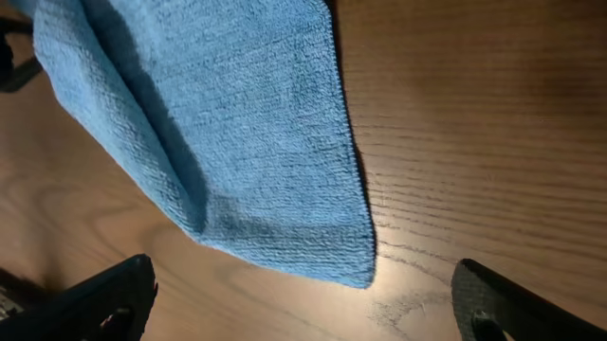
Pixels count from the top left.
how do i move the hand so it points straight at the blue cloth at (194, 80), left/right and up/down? Left: 7.5 centimeters / up: 3.8 centimeters.
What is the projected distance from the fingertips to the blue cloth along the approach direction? 14.8 centimeters.
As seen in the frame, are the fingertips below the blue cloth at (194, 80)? Yes.
